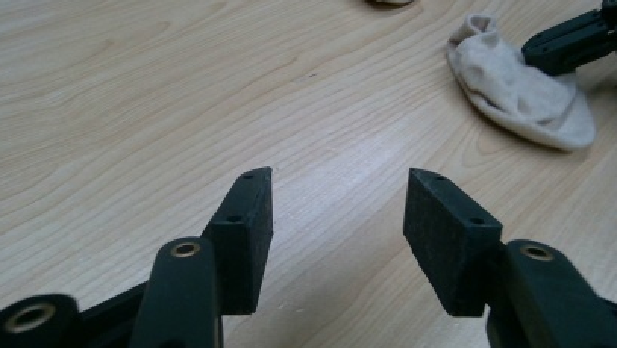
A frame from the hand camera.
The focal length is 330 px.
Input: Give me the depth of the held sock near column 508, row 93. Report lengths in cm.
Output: 19.5 cm
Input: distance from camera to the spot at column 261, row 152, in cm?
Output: 17.9 cm
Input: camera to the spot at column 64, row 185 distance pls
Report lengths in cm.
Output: 16.1 cm
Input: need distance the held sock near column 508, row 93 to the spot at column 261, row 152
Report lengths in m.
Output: 0.150 m
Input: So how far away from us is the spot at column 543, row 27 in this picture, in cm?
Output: 26.6 cm
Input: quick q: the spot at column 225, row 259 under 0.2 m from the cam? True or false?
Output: true
